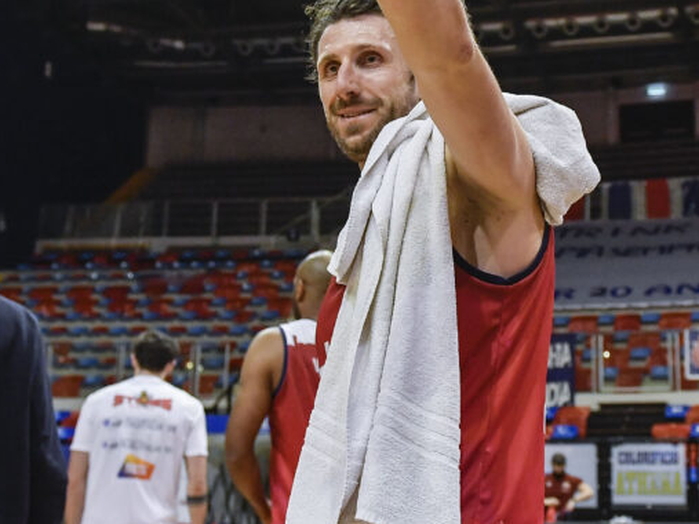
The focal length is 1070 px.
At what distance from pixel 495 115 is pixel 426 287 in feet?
0.76

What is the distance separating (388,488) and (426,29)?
50 cm

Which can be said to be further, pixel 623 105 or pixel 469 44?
pixel 623 105

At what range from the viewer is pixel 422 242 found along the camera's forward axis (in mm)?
1274

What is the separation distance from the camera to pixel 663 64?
2150cm

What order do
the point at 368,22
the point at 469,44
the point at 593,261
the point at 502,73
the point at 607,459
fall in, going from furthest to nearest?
the point at 502,73 → the point at 593,261 → the point at 607,459 → the point at 368,22 → the point at 469,44

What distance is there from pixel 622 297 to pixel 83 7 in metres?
10.9

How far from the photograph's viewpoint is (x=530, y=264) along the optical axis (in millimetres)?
1281

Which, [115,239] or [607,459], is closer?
[607,459]

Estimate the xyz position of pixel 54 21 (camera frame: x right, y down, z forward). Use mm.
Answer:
(-5339, -4416, 20292)

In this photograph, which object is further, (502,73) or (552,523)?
(502,73)

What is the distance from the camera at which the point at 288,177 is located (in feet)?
76.0

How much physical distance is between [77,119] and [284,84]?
4476 mm

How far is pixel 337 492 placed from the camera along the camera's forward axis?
122 cm

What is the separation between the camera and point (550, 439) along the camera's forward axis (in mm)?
11351

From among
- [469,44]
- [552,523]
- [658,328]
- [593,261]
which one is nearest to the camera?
[469,44]

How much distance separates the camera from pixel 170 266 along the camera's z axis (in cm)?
2025

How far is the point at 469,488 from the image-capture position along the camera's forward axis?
4.14ft

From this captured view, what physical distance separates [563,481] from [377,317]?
9.23m

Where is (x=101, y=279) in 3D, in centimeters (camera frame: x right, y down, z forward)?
(-429, 29, 1947)

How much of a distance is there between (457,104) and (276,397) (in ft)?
8.12

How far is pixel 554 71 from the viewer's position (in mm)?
22183

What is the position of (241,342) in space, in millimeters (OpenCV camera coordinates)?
(-1455, 1112, 15183)
